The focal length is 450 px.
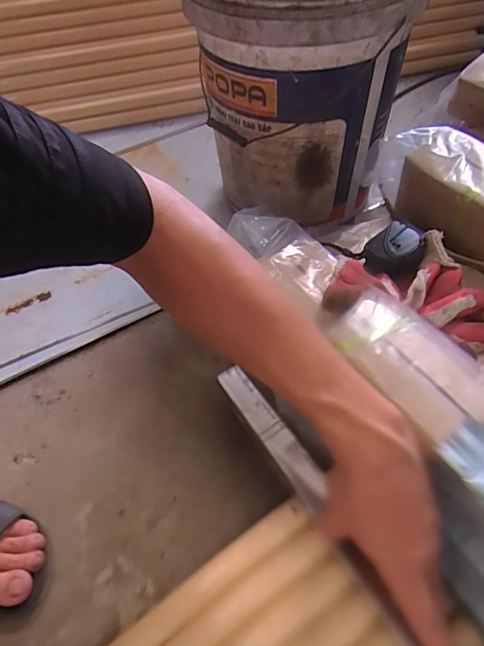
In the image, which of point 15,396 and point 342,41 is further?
point 15,396

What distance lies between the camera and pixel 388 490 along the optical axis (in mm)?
348

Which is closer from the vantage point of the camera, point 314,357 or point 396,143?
point 314,357

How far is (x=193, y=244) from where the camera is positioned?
0.984 ft

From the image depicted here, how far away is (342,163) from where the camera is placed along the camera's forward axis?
638 millimetres

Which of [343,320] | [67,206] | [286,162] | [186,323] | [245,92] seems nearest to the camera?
[67,206]

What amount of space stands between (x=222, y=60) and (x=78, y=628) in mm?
645

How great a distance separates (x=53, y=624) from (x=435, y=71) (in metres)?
1.22

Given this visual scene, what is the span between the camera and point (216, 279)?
11.94 inches

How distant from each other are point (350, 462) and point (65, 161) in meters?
0.30

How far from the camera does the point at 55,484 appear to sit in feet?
1.69

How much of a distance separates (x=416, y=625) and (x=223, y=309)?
11.30 inches

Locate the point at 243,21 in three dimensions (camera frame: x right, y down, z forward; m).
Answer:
(0.001, -0.321, 0.478)

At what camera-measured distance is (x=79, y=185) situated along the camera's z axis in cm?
25.7

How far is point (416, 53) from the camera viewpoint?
997 mm

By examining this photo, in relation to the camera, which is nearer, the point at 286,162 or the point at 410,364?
the point at 410,364

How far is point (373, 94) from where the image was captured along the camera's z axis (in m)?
0.56

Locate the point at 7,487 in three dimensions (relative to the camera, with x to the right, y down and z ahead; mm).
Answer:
(-272, 190, 513)

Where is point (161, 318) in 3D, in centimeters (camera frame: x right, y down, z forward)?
(-11.8, -0.6, 65.2)

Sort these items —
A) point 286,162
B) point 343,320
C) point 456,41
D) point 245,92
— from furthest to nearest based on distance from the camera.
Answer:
point 456,41, point 286,162, point 245,92, point 343,320

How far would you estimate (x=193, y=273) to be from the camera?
302 mm

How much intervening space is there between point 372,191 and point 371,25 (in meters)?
0.23

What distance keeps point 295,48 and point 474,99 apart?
425mm
